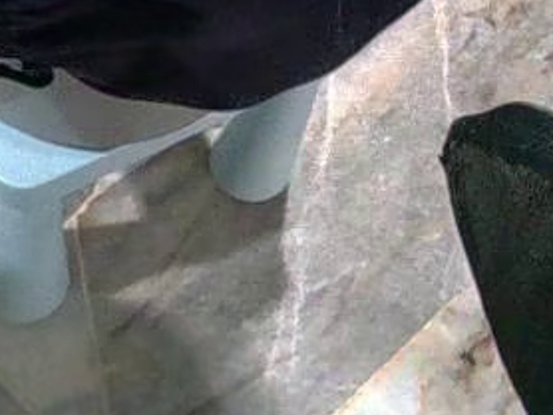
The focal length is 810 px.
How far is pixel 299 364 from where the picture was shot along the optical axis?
0.798 m

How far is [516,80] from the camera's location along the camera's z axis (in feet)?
3.149

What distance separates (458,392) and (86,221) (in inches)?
15.65

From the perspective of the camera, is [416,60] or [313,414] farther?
[416,60]

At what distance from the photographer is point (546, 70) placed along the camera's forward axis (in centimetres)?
97.7

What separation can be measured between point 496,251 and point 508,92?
0.899 meters

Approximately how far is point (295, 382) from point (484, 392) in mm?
189

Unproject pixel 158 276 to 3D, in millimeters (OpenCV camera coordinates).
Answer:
(-116, 67, 788)

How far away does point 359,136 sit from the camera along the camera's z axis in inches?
34.76

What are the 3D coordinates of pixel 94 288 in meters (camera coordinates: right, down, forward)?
(-0.175, 0.078, 0.770)

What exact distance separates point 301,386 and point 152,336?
5.85 inches

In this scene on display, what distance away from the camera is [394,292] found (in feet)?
2.767

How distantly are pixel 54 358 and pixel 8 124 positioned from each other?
0.308 meters

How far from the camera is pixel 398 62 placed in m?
0.924

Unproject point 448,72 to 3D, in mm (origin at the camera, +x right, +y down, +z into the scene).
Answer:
(195, -156, 938)

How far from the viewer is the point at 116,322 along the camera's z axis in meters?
0.767

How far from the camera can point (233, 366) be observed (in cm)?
78.2

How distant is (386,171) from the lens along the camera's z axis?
34.64 inches

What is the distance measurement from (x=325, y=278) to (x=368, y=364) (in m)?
0.090
